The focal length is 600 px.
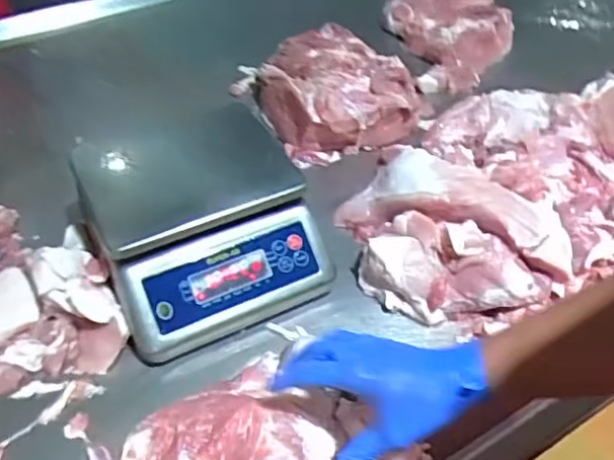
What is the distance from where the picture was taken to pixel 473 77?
1030mm

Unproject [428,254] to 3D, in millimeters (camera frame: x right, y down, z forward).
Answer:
(134, 27, 662)

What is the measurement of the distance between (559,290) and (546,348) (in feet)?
0.845

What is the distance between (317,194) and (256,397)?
0.319 metres

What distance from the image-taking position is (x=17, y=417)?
57.7 cm

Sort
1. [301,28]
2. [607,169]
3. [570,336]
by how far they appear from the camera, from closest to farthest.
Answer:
[570,336] < [607,169] < [301,28]

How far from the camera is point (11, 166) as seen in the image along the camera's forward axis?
4.315ft

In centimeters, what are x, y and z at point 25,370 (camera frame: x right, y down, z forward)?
(-28.4, 14.2, 60.7)

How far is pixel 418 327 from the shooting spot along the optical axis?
2.175 feet

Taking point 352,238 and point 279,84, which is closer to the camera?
point 352,238

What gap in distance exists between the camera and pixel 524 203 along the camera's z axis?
67.5 cm

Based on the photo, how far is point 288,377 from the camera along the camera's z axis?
0.501 metres

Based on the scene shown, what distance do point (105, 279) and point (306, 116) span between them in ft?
1.197

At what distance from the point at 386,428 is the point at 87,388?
1.013ft

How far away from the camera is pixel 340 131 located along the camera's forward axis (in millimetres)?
837

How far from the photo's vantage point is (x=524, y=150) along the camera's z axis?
76.2 cm

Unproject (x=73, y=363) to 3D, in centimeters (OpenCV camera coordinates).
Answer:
(-24.1, 13.8, 62.0)

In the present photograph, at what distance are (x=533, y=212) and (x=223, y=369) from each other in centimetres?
38.1

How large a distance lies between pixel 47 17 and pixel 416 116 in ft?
2.502

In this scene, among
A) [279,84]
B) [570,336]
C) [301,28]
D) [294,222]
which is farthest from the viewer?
[301,28]

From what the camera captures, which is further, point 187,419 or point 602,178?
point 602,178

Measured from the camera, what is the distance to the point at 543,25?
5.991ft
